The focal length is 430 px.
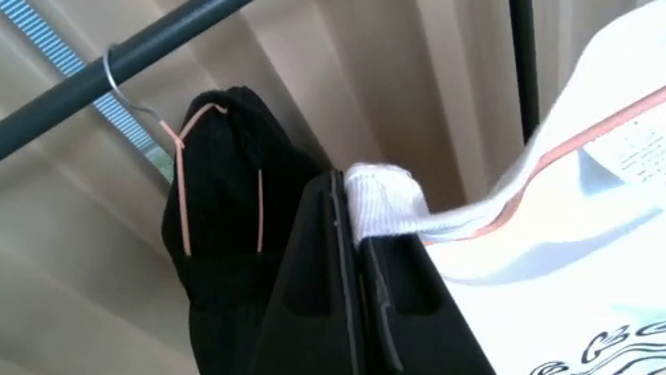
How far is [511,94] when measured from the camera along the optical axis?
0.81m

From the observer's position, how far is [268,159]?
1.608 ft

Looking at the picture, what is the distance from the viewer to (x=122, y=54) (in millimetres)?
313

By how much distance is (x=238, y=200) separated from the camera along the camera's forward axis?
0.46 metres

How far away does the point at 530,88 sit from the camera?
50.3 cm

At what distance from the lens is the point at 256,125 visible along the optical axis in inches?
18.69

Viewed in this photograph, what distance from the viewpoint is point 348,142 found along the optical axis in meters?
0.74
